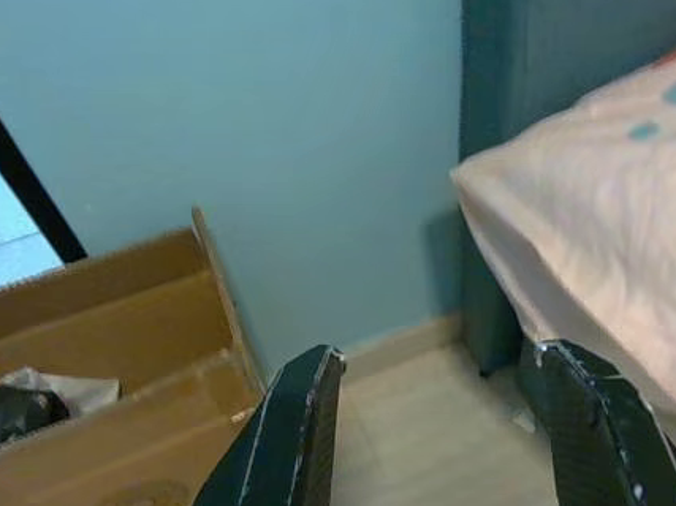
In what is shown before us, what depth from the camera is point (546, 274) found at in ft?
1.642

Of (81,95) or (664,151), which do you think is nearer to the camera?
(664,151)

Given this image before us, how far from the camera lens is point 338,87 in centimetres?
62.6

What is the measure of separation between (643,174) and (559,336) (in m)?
0.146

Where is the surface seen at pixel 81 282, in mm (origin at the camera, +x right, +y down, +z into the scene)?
(-242, 29, 645)

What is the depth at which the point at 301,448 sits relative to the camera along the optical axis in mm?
78

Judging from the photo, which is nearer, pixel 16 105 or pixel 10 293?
pixel 16 105

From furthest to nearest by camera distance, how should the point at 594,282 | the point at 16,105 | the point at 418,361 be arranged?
the point at 418,361 → the point at 16,105 → the point at 594,282

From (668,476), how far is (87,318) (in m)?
0.688

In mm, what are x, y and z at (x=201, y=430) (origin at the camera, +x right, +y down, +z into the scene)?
(-116, 154, 564)

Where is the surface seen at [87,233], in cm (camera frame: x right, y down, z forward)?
(-23.7, -1.8, 65.3)

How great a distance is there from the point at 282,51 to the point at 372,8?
8.7 cm

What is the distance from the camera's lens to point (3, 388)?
679 millimetres

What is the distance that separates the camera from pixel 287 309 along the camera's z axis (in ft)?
2.701

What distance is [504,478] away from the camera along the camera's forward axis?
0.838 metres

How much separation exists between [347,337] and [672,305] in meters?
0.537

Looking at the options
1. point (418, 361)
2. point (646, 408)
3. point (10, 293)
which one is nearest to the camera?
point (646, 408)

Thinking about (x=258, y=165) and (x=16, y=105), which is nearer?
(x=16, y=105)

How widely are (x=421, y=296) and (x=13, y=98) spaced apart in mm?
552

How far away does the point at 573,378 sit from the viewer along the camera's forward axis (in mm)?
91

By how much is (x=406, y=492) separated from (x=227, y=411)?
39.1 centimetres

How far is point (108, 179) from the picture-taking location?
61.9cm

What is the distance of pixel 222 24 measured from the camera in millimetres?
553
